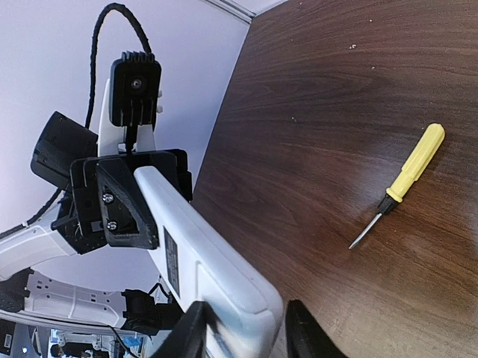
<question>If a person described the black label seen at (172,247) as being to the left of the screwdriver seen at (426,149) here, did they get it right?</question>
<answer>Yes</answer>
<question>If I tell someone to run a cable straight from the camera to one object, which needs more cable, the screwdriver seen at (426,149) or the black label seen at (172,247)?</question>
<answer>The screwdriver</answer>
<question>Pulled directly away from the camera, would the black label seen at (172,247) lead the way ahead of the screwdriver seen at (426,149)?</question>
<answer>No</answer>
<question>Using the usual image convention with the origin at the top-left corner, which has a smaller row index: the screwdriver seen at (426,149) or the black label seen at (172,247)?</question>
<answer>The screwdriver</answer>
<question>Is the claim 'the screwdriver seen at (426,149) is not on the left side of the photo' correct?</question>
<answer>Yes</answer>
